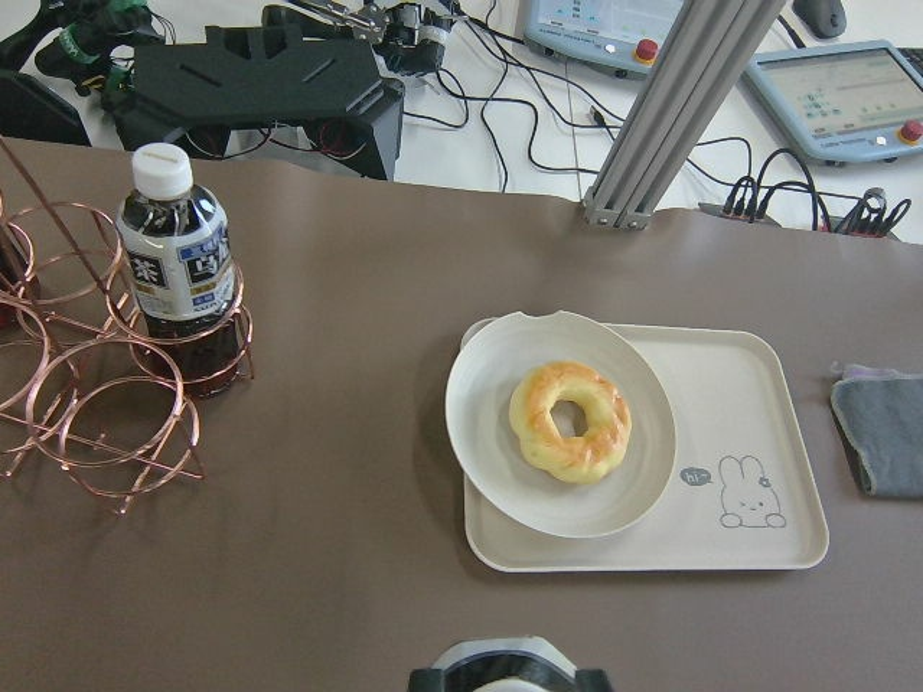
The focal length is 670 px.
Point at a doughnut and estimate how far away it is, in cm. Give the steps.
Pixel: (574, 460)
Endpoints: (513, 391), (624, 450)
Size in the image = sqrt((624 - 513)^2 + (450 - 391)^2) = 126 px
True size ≈ 10.2 cm
Distance from the camera = focal length * true size / size in the image = 670 * 10.2 / 126 = 54.2 cm
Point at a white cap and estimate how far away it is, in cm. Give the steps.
Pixel: (162, 169)
Endpoints: (162, 143), (162, 199)
Size in the image = 199 - 143 = 56 px
True size ≈ 3.2 cm
Distance from the camera = focal length * true size / size in the image = 670 * 3.2 / 56 = 38.3 cm
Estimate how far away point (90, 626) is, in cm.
44.8
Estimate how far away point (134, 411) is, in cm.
52.3
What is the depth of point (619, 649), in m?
0.498
